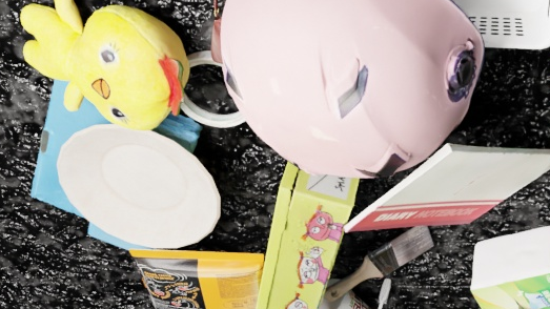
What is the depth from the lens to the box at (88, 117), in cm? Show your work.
Opposite edges: (47, 108), (194, 151)
Physical span across the line of sight: about 17.8 cm
Span in pixels = sqrt((194 - 47)^2 + (151 - 108)^2) = 153 px
Focal length: about 960 px
Distance from the camera = focal length * physical span / span in pixels = 960 * 17.8 / 153 = 111.7 cm
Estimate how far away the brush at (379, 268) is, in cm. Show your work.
Opposite edges: (324, 296), (431, 233)
Physical span across the line of sight: about 14.5 cm
Span in pixels = sqrt((431 - 324)^2 + (296 - 233)^2) = 124 px
Distance from the camera = focal length * physical span / span in pixels = 960 * 14.5 / 124 = 112.3 cm
